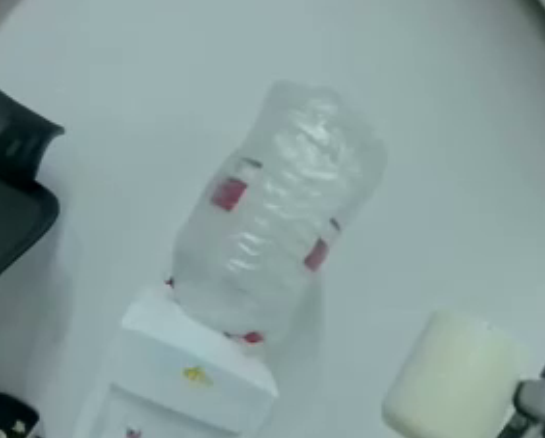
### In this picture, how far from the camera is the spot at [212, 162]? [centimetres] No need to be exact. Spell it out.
Ninety-two centimetres.

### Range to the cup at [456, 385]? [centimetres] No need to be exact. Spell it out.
Fifteen centimetres.

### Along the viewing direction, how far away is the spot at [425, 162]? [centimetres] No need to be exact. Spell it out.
One hundred five centimetres.

